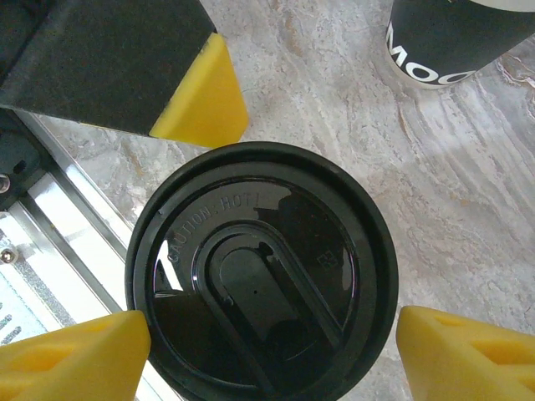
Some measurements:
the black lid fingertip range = 16 mm
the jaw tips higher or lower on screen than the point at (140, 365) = higher
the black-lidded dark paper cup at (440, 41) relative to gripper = right: 84 mm / up: 75 mm / forward: 107 mm
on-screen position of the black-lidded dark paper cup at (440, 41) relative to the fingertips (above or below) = above
